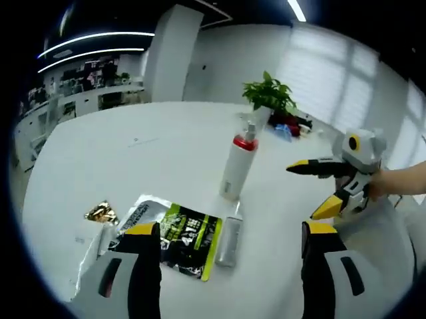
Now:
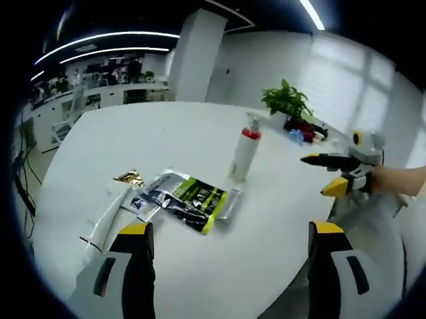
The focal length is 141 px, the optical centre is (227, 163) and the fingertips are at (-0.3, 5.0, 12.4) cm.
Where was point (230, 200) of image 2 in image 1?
[227, 233]
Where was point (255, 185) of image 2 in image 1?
[250, 203]
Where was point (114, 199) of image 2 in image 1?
[88, 247]
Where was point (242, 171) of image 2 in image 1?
[236, 189]
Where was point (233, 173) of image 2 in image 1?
[225, 191]
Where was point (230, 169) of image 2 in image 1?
[221, 186]
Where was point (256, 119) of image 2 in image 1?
[251, 123]
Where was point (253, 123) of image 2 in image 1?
[248, 129]
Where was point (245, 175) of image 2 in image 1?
[240, 192]
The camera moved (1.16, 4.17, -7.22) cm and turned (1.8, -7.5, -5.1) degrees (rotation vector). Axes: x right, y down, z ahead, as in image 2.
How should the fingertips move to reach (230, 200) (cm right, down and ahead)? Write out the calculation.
In image 1: (227, 233)
Lens distortion: too large to triangulate
Depth by eye ≈ 25.2 cm
Right of the camera ≈ 0.5 cm
Down from the camera ≈ 6.8 cm
From the fingertips = (right, down, depth) − fingertips = (0.5, 6.8, 25.2) − (-0.3, 5.0, 12.4) = (0.8, 1.8, 12.8) cm
Between the fingers? no
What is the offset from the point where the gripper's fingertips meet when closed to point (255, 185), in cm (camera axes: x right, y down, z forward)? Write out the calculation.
In image 1: (250, 203)
Lens distortion: small
Without the rotation = (250, 203) rotated by (-1.8, 7.5, 5.1) degrees = (266, 212)
Parallax in y = 212 − 185 = 27 px
Pixels from centre = 212 − 163 = 49 px
Depth = (focal length × move down − pixels from centre × move ahead) / parallax = (141 × 4.17 − 49 × (-7.22)) / 27 = (587.97 − (-353.78)) / 27 = 941.75 / 27 = 34.9 cm
Right of the camera ≈ 7.1 cm
Down from the camera ≈ 5.6 cm
From the fingertips = (right, down, depth) − fingertips = (7.1, 5.6, 34.9) − (-0.3, 5.0, 12.4) = (7.4, 0.6, 22.5) cm
Between the fingers? no
